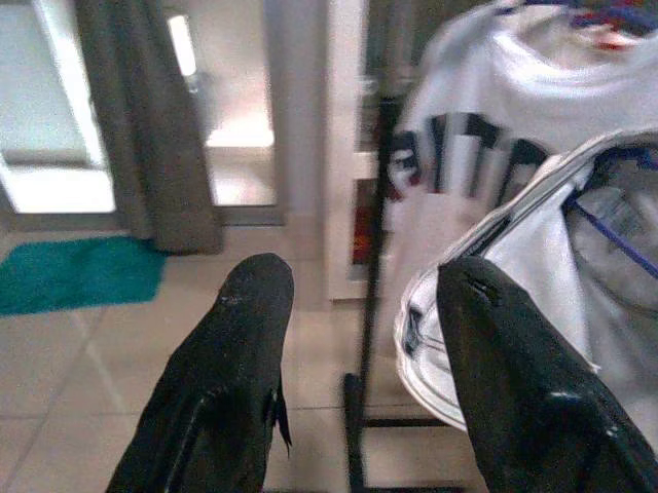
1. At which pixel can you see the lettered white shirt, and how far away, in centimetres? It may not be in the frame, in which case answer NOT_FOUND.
(494, 124), 45 cm
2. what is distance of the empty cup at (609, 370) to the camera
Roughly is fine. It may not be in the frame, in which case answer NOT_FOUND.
NOT_FOUND
